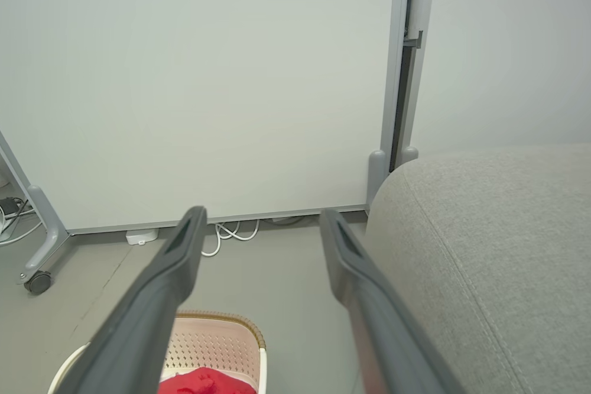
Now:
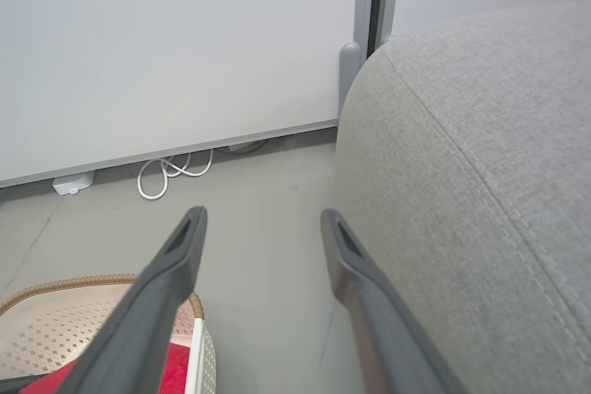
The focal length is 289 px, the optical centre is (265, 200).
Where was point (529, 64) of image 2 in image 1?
[488, 197]
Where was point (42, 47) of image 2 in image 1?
[153, 137]
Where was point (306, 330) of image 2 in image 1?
[336, 379]
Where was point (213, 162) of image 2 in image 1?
[258, 230]
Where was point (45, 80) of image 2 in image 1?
[147, 159]
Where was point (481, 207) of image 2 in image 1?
[453, 277]
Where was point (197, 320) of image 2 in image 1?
[262, 350]
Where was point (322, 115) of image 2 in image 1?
[352, 200]
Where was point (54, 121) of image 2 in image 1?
[144, 188]
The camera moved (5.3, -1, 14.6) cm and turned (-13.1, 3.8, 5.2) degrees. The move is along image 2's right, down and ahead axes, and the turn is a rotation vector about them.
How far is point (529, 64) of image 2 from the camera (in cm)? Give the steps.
Match in image 1: (488, 197)
Lens distortion: too large to triangulate
Depth ≈ 18.5 cm
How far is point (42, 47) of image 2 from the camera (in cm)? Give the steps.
Match in image 1: (153, 137)
Lens distortion: too large to triangulate
Depth ≈ 50.1 cm
